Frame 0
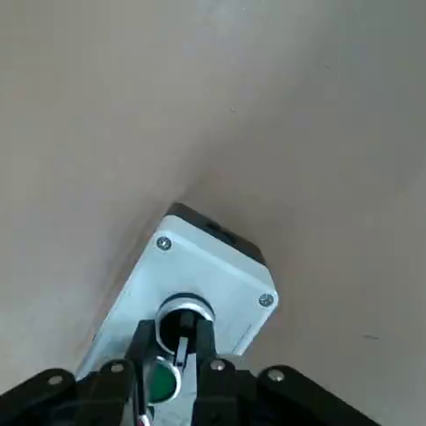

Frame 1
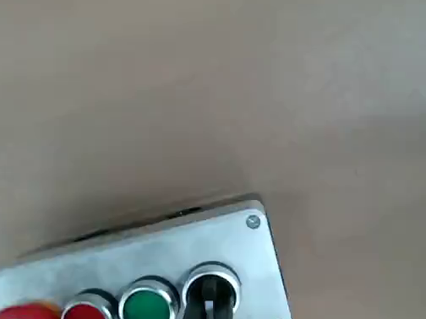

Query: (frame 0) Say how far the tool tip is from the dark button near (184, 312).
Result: Estimated at 1.0 centimeters.
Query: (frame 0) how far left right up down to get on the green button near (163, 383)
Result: 0.8 centimeters to the left and 2.7 centimeters down to line up with the green button near (163, 383).
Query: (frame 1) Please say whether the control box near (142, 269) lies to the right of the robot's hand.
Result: No.
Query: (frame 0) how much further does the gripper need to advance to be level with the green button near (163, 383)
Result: About 0.5 centimeters, forward only.
